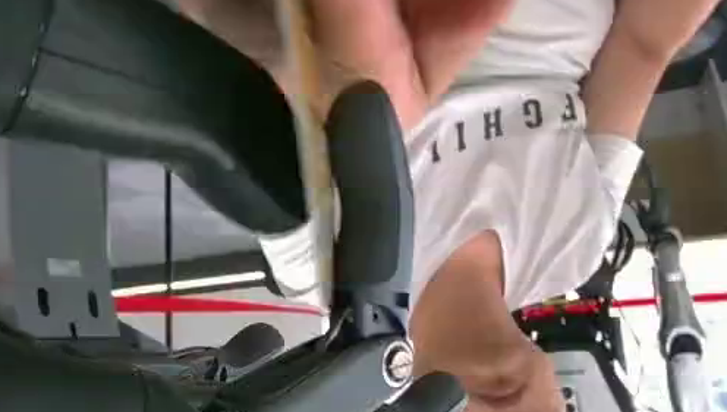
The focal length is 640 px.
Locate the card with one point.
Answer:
(295, 43)

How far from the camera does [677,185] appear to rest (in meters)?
2.438

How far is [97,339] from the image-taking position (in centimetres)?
110.1

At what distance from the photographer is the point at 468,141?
750 millimetres

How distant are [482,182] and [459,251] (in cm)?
8.6

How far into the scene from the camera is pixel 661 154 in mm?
2512

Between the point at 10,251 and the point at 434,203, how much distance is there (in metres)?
0.737

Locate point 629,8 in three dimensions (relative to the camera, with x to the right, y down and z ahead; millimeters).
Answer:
(302, -225, 748)

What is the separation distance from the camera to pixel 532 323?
1755mm

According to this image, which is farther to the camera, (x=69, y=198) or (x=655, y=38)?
(x=69, y=198)

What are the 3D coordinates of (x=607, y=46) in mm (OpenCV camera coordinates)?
(294, -192, 790)

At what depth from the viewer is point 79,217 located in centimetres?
115.5

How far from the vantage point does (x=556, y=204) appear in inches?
31.17

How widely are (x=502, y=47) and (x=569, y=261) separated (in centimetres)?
28.3

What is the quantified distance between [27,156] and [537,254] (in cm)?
88.4

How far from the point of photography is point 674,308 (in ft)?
5.466
